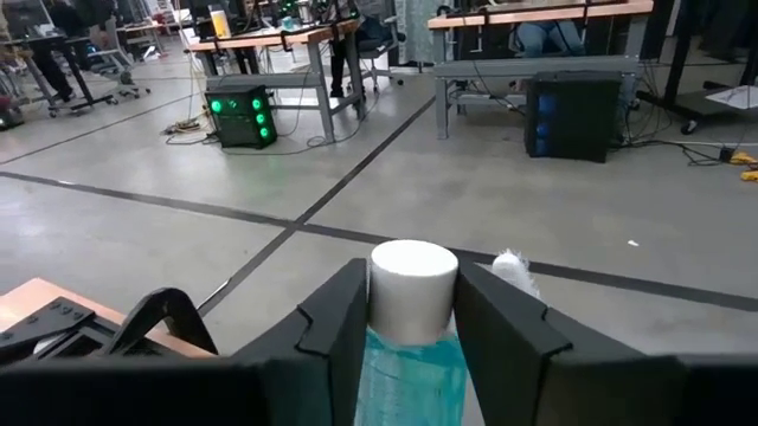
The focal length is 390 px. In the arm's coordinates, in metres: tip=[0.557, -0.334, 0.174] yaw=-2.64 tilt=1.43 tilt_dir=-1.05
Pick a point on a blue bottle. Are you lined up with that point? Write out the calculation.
Blue bottle: at (411, 394)
Spot straight below the gripper: (414, 275)
Offset right in the image ~ -0.005 m
Offset up in the image ~ -0.018 m
Image right, in the arm's axes = (cos(yaw), sin(yaw)) = (cos(-2.64), sin(-2.64)) = (-0.877, -0.481)
Image up, in the arm's axes = (-sin(yaw), cos(yaw)) = (0.481, -0.877)
Move = offset right * image right + offset up * image up = -0.005 * (-0.877, -0.481) + (-0.018) * (0.481, -0.877) = (-0.004, 0.018) m
Goal = tip + move = (0.557, -0.334) + (-0.004, 0.018) = (0.553, -0.316) m
Length of the move = sqrt((-0.004)**2 + 0.018**2) = 0.018 m
Lined up (within 0.02 m)? 0.018 < 0.02, so yes
